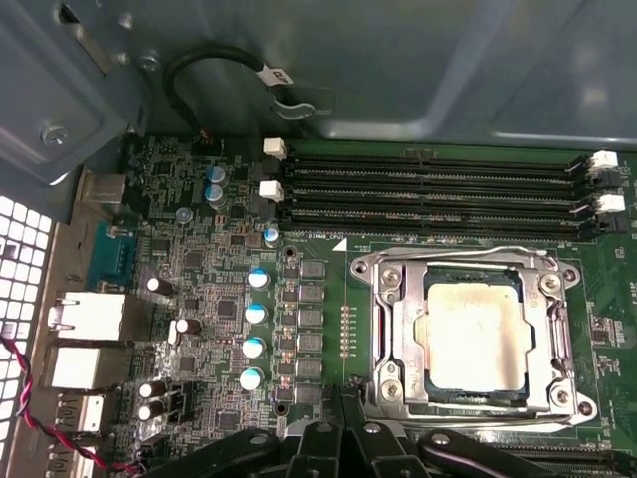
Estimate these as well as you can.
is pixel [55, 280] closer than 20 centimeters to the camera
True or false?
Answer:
true
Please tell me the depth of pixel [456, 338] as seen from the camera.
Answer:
approximately 16.4 centimeters
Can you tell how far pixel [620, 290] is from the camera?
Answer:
approximately 17.7 centimeters
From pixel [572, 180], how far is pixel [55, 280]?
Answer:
approximately 22.6 centimeters
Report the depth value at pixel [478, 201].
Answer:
approximately 18.4 centimeters
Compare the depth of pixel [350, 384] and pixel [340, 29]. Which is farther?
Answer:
pixel [350, 384]
